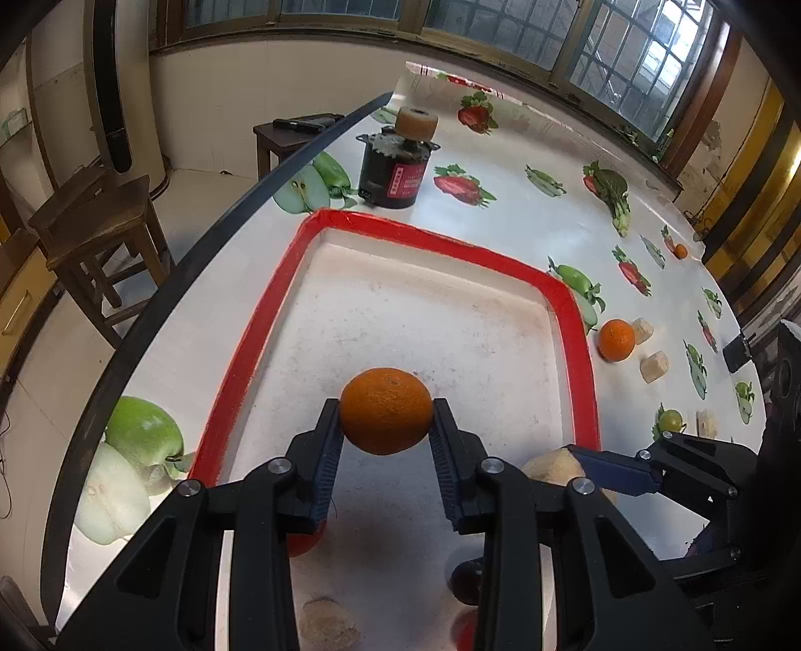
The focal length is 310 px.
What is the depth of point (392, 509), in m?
0.134
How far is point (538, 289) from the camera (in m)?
0.225
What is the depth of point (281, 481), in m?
0.072
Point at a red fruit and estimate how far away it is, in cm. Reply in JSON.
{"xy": [474, 116], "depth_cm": 43.7}
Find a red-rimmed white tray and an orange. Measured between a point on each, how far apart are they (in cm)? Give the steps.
Red-rimmed white tray: pixel (360, 292), depth: about 20.4 cm
Orange: pixel (385, 405), depth: about 10.4 cm
Difference in the image plane: about 5.3 cm
Depth difference = 20.4 - 10.4 = 10.0 cm
Distance = sqrt(difference in the image plane^2 + depth difference^2) = sqrt(5.3^2 + 10.0^2) = 11.3 cm
